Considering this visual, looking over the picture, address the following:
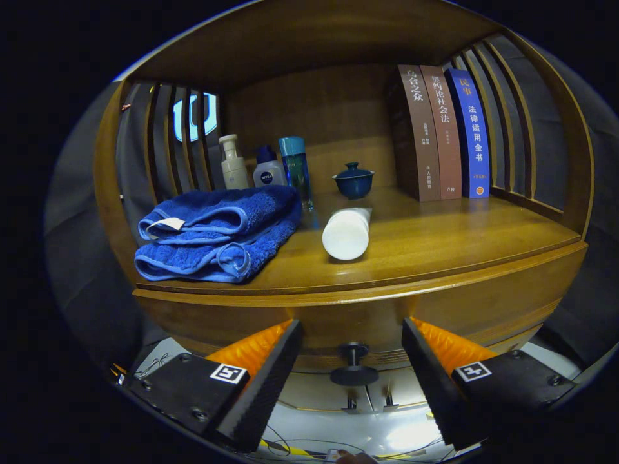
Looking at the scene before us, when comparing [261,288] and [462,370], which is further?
[261,288]

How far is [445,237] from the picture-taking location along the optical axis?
165mm

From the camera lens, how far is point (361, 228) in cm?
15.2

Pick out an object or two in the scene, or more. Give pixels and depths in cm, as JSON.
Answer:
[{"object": "countertop", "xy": [437, 238], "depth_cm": 16.6}]

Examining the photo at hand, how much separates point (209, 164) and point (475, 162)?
1.659ft

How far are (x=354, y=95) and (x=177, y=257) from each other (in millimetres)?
471

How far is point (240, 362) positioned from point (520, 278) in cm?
19.6

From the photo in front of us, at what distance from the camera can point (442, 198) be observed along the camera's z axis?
0.891ft

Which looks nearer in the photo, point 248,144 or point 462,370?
point 462,370

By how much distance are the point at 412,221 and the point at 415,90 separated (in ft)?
0.757

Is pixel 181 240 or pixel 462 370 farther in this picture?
pixel 181 240

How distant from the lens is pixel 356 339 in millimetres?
130

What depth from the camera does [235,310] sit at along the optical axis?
14.2cm

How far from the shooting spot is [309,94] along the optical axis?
0.381 m

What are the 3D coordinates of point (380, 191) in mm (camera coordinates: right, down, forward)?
(134, -90, 383)

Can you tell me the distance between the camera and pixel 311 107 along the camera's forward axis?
39.4 cm

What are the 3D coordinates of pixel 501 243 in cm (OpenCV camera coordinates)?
(16.5, 0.9, 12.8)

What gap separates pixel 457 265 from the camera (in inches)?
4.77
